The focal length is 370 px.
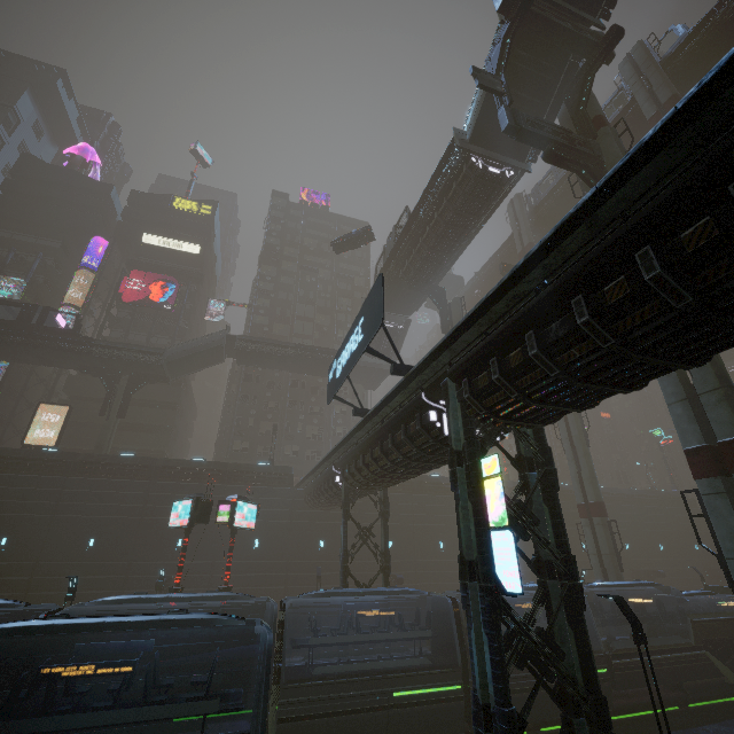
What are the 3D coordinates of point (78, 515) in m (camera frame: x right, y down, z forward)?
(-22.36, 11.51, 28.45)

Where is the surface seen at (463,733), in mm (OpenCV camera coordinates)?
(4120, 15577, 15602)

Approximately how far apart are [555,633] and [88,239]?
218ft

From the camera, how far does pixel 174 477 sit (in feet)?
105

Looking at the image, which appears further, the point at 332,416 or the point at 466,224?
the point at 332,416

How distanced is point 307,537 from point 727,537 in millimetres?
28720

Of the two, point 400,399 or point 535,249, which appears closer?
point 535,249

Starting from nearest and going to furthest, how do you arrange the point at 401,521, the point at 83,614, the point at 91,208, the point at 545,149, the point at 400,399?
1. the point at 400,399
2. the point at 545,149
3. the point at 83,614
4. the point at 401,521
5. the point at 91,208

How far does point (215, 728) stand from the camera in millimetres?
13109

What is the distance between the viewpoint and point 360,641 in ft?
52.9

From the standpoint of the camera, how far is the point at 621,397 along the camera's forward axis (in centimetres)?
7425

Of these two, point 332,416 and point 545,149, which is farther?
point 332,416

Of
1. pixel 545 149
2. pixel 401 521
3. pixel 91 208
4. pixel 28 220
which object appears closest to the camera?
pixel 545 149

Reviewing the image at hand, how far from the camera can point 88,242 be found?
49.5 metres

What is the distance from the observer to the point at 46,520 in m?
27.7

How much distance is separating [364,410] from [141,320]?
44227 millimetres

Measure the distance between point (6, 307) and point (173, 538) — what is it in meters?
28.3

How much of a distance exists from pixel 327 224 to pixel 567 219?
2595 inches

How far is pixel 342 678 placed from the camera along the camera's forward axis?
15.7m

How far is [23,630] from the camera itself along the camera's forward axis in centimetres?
874

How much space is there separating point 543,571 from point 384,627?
9636 millimetres

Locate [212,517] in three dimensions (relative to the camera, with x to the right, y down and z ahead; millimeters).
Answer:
(-13115, 12823, 31203)

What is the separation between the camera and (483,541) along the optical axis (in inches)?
375
